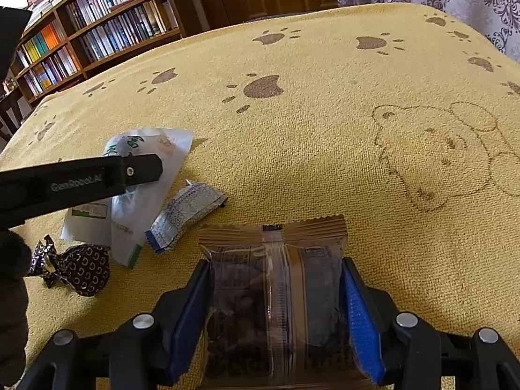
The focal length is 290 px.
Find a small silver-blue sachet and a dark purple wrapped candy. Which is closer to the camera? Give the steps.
Small silver-blue sachet: at (183, 214), depth ≈ 15.1 cm
Dark purple wrapped candy: at (75, 267), depth ≈ 13.0 cm
Comparison: 13.0 < 15.1
Answer: dark purple wrapped candy
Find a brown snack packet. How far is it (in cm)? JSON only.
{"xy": [277, 303], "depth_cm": 10.0}
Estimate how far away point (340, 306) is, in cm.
10.0
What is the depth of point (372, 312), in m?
0.078
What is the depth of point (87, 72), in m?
1.531
